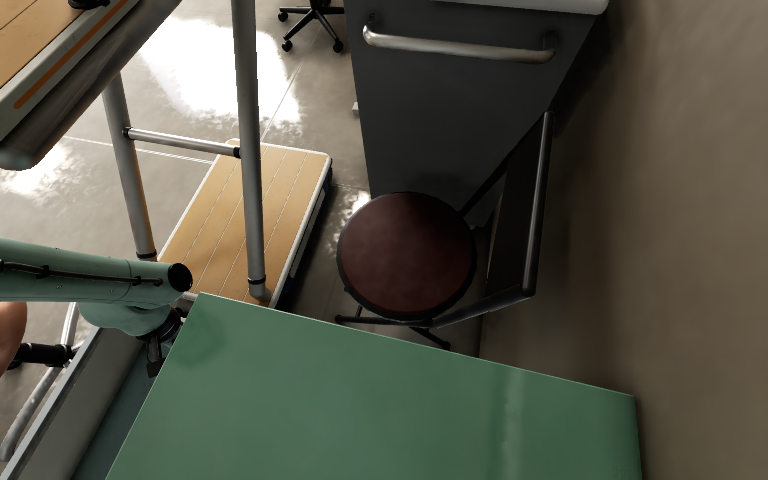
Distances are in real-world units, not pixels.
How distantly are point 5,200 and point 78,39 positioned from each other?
1.804m

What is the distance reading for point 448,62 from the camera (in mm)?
649

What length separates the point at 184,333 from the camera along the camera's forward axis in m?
0.397

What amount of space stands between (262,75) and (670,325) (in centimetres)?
209.9

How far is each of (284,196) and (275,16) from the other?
1.577m

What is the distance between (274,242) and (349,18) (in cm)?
80.8

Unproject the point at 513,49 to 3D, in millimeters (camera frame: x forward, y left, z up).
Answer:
(534, -223, 328)

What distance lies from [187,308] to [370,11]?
1220 millimetres

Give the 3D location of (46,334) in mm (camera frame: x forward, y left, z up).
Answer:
(1212, 1320, -370)

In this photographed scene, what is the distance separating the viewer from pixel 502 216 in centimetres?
55.7

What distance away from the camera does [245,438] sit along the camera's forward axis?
345 mm

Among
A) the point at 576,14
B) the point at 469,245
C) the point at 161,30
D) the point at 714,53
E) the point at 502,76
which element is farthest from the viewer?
the point at 161,30

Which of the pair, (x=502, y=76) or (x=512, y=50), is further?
(x=502, y=76)

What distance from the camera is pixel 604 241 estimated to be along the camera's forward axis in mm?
470

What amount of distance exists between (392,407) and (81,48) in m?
0.612

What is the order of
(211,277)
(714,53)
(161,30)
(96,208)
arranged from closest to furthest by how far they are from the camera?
(714,53) < (211,277) < (96,208) < (161,30)

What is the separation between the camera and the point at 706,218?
0.996 feet

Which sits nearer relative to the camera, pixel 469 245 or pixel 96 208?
pixel 469 245

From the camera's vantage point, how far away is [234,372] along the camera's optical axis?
37.5cm

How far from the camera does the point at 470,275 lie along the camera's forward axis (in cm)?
77.6

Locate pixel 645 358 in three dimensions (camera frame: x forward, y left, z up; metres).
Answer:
(0.345, -0.292, -0.132)

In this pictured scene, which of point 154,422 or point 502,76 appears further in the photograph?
point 502,76

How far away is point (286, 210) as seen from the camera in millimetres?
1248
